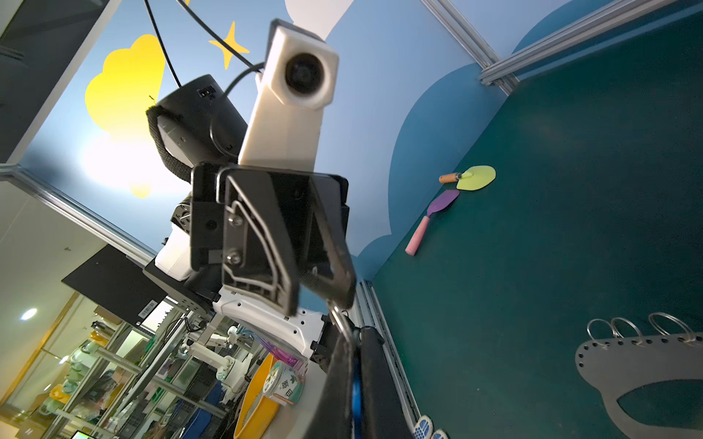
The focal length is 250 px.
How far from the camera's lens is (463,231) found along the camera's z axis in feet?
1.75

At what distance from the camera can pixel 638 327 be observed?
237mm

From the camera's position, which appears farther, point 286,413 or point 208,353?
point 208,353

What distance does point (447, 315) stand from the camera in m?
0.43

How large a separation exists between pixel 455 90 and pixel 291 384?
3.022 ft

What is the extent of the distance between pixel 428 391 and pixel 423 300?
0.16 meters

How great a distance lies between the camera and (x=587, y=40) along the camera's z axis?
0.50 m

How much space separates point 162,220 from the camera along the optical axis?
0.70 m

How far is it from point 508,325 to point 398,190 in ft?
1.56

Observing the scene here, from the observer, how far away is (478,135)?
764 millimetres

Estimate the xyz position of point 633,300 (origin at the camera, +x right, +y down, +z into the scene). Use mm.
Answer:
(284, 97, 251)

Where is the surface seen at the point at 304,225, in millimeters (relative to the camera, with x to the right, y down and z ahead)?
(-31, 15, 155)

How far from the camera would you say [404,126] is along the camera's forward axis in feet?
2.43

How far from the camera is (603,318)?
10.31 inches

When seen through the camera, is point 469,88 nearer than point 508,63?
No

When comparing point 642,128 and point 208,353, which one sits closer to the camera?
point 642,128

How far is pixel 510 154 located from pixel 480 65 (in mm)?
339
